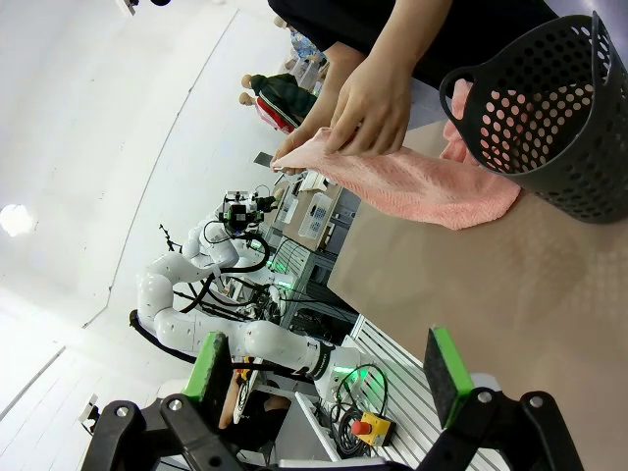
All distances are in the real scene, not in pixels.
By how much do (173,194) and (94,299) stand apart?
5.304 feet

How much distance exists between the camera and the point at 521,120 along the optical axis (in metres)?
0.453

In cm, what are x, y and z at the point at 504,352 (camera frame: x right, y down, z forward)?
(29.2, 17.2, 47.5)

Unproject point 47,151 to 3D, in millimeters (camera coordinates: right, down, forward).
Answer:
(-3106, -1042, 3196)

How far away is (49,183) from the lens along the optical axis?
327.2 centimetres

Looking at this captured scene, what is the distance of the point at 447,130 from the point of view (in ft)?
2.749

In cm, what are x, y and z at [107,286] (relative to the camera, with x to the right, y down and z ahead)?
(-245.2, 52.7, 368.0)

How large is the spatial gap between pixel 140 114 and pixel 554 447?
13.975 ft

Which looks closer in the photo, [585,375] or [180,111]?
[585,375]

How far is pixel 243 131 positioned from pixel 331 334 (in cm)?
254.8

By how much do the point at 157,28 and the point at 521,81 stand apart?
428.2 centimetres

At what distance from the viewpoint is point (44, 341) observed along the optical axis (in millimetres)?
2864

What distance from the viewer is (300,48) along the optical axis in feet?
11.570

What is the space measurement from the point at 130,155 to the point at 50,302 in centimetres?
210.4

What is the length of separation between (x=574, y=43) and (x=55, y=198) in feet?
14.826

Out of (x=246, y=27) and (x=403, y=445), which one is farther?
(x=246, y=27)

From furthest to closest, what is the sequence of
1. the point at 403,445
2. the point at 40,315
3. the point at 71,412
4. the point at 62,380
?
the point at 40,315, the point at 62,380, the point at 71,412, the point at 403,445

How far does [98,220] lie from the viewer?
3551mm

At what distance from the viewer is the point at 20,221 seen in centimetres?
319.5

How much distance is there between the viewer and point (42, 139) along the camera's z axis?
3.145 m

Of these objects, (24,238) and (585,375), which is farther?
(24,238)

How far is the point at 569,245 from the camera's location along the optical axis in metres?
0.431

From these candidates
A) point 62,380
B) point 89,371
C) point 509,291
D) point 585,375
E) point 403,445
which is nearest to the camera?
point 585,375
